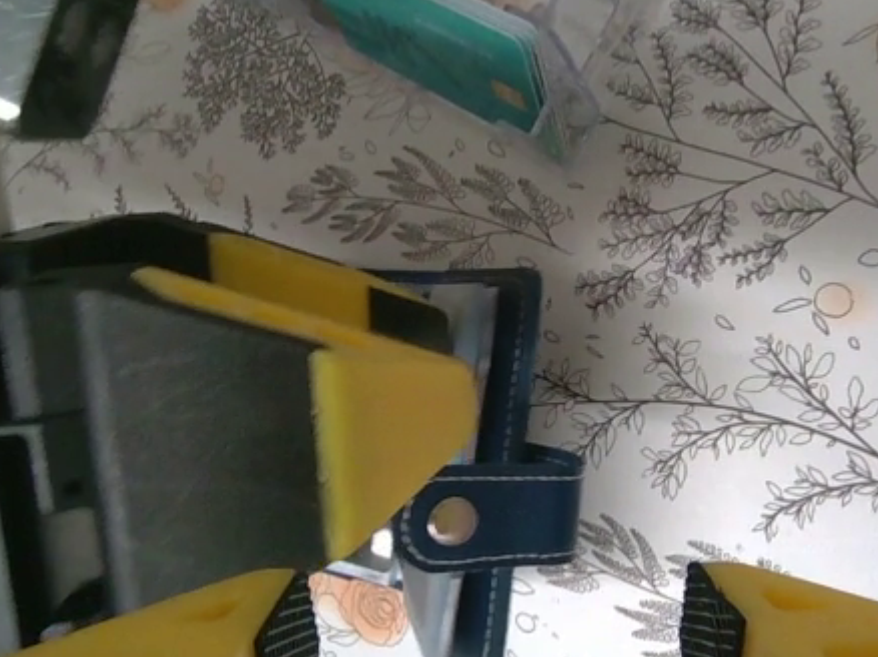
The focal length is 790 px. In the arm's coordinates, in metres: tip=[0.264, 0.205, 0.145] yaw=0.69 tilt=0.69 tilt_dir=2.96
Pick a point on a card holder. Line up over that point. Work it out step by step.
Card holder: pixel (526, 485)
Going straight down, the gripper lands at: (726, 464)
Offset right in the picture ≈ -0.027 m
Offset up in the picture ≈ 0.003 m
Picture right, in the arm's axes = (cos(yaw), sin(yaw)) = (cos(0.69), sin(0.69)) = (0.771, 0.637)
Picture up, in the arm's axes = (-sin(yaw), cos(yaw)) = (-0.637, 0.771)
Move = offset right · picture right + offset up · picture up = -0.027 · (0.771, 0.637) + 0.003 · (-0.637, 0.771) = (-0.023, -0.015) m
Target = tip + move = (0.264, 0.205) + (-0.023, -0.015) = (0.241, 0.190) m
Distance to move = √((-0.023)² + (-0.015)²) = 0.027 m
Lined up before the move (within 0.02 m)? 0.027 ≥ 0.02, so no
